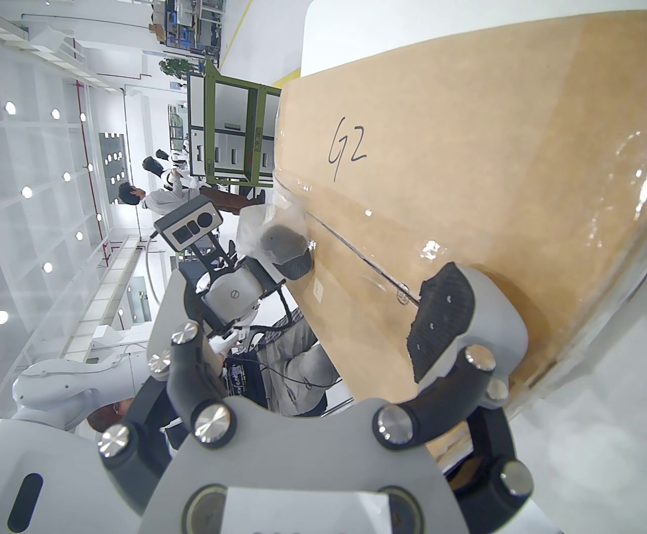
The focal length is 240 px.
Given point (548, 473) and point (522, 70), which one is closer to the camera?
point (522, 70)

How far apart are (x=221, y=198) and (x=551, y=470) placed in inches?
112.85

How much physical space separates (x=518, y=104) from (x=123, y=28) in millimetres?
7032

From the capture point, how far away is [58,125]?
4425 millimetres

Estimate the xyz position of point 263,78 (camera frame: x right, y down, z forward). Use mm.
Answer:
(-568, -2006, 2616)

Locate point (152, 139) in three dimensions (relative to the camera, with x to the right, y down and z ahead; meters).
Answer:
(-3.595, -2.643, 5.234)

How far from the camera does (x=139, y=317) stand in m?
5.548

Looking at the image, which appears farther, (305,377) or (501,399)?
(305,377)

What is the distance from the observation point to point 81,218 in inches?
193.74

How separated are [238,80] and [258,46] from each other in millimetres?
1937

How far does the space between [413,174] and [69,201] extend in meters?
6.886

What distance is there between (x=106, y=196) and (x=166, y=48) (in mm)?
3437

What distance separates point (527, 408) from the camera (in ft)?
0.709

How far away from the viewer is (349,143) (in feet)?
0.542

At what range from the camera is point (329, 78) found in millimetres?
178

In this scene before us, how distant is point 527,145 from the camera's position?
7.1cm

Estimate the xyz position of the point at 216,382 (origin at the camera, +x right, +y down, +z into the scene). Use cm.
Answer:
(-3.0, 3.9, 7.4)

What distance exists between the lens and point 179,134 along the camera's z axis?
508.6 centimetres

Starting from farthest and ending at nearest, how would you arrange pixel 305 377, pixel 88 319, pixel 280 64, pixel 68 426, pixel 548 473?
1. pixel 88 319
2. pixel 280 64
3. pixel 305 377
4. pixel 68 426
5. pixel 548 473

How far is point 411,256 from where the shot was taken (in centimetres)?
12.3

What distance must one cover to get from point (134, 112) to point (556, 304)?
23.323 feet

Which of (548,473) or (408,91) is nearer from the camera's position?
(408,91)

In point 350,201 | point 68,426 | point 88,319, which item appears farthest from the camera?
point 88,319
